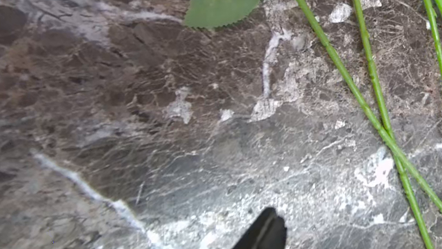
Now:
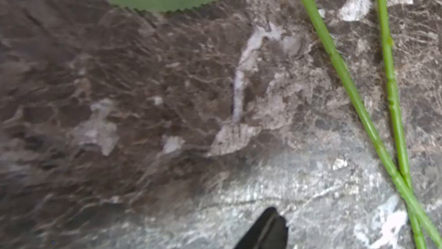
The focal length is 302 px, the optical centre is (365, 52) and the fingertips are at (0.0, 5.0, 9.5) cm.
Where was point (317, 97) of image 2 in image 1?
[319, 78]
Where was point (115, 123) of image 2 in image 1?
[190, 102]
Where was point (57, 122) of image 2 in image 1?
[156, 103]
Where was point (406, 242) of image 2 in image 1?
[394, 182]
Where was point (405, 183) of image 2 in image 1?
[390, 137]
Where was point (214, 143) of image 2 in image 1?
[253, 113]
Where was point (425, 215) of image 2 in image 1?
[407, 162]
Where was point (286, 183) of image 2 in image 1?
[303, 139]
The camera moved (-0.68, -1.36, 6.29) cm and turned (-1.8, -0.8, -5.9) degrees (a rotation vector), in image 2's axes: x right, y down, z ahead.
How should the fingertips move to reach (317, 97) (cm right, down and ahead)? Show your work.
Match in image 1: (319, 78)
Lens distortion: small
Without the rotation = (319, 78) rotated by (1.8, 0.8, 5.9) degrees = (321, 64)
Disparity in y = 64 - 97 = -33 px
Pixels from centre = 64 - 52 = 12 px
Depth = (focal length * move down - pixels from centre * move ahead) / disparity = (302 * (-1.36) - 12 * 6.29) / (-33) = (-410.72 - 75.48) / (-33) = -486.2 / (-33) = 14.7 cm
Right of the camera = (x - centre x) * depth / focal length = (317 - 365) * 14.7 / 302 = -2.3 cm
Down from the camera = (y - centre y) * depth / focal length = (97 - 52) * 14.7 / 302 = 2.2 cm
Offset = (right, down, depth) - fingertips = (-2.3, 2.2, 14.7) - (0.0, 5.0, 9.5) = (-2.3, -2.8, 5.2) cm
If I closed now, would that point be between the fingertips? no
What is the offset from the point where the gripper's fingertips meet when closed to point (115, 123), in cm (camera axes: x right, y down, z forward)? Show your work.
Match in image 1: (190, 102)
Lens distortion: small
Without the rotation = (190, 102) rotated by (1.8, 0.8, 5.9) degrees = (193, 74)
Disparity in x = 193 - 115 = 78 px
Pixels from centre = 193 - 365 = -172 px
Depth = (focal length * move right - pixels from centre * move ahead) / disparity = (302 * (-0.68) - (-172) * 6.29) / 78 = (-205.36 - (-1081.88)) / 78 = 876.52 / 78 = 11.2 cm
Right of the camera = (x - centre x) * depth / focal length = (115 - 365) * 11.2 / 302 = -9.3 cm
Down from the camera = (y - centre y) * depth / focal length = (123 - 52) * 11.2 / 302 = 2.6 cm
Offset = (right, down, depth) - fingertips = (-9.3, 2.6, 11.2) - (0.0, 5.0, 9.5) = (-9.3, -2.4, 1.7) cm
If I closed now, would that point be between the fingertips? no
